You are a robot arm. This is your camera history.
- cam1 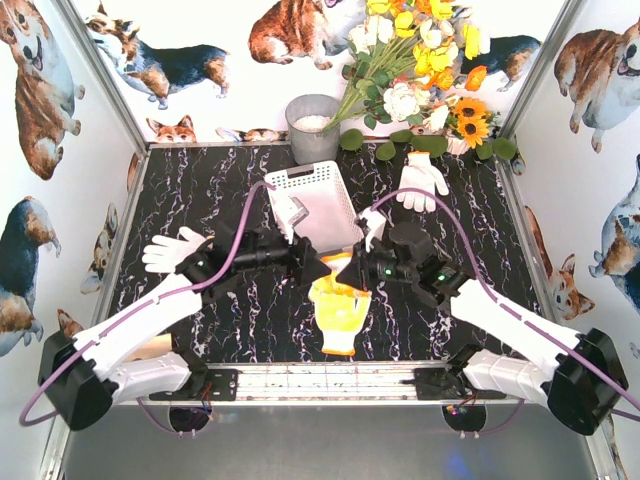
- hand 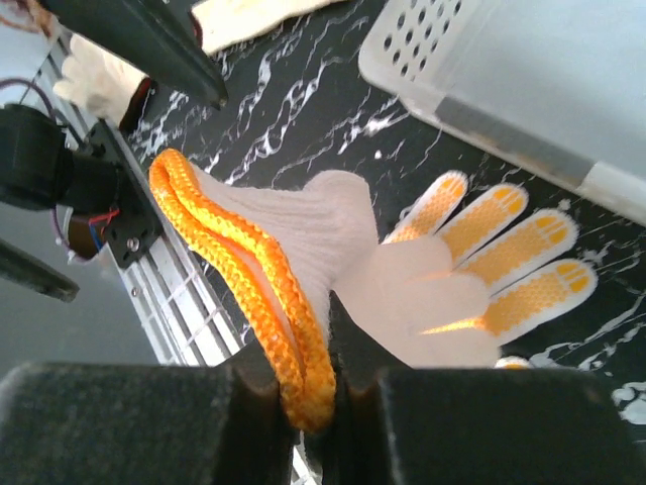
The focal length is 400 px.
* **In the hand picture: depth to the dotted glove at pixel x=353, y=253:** 14.6 centimetres.
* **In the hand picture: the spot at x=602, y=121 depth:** 24.4 centimetres.
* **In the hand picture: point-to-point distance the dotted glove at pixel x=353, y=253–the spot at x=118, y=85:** 47.3 centimetres.
